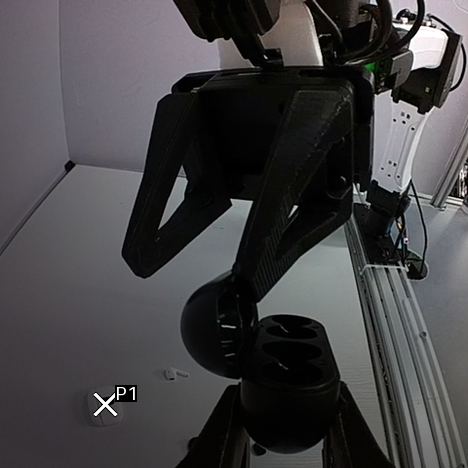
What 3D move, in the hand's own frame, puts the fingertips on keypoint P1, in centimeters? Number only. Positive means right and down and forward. -22.4, +25.6, +14.7
